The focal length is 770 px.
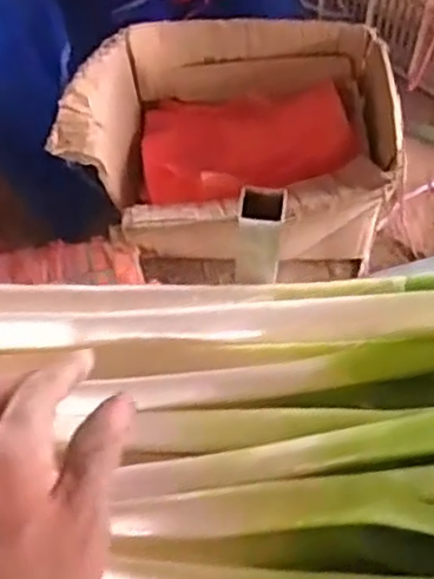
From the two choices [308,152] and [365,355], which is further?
[308,152]

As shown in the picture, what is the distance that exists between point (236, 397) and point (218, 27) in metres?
0.661

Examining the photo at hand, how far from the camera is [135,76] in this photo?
3.317 ft

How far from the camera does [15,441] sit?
326mm

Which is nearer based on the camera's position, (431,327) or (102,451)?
(102,451)

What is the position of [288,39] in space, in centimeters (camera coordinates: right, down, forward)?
(9.1, -30.5, 96.9)

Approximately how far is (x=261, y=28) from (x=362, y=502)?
749 millimetres

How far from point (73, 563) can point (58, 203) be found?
2.557 feet

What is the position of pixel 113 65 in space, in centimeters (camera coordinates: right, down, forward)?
(-12.0, -26.4, 95.3)

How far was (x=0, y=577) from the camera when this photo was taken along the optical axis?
0.287 meters

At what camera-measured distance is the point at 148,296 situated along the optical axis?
49.4 centimetres

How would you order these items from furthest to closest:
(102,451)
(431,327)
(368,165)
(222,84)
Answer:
(222,84) > (368,165) > (431,327) > (102,451)

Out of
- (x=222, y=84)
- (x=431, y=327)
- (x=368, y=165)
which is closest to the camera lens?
(x=431, y=327)

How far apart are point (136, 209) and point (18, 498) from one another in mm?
588

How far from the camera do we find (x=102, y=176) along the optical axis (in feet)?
2.969

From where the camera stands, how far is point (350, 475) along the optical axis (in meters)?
0.358

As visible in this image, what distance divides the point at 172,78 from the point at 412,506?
782 mm

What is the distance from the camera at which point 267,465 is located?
371 millimetres

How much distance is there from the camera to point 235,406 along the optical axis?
433 millimetres

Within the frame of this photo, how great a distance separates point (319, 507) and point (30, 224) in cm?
75.5

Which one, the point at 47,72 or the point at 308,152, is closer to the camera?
the point at 308,152

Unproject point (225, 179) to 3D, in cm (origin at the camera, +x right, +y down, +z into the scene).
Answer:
(1.2, -12.2, 88.9)

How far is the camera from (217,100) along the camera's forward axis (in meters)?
1.031
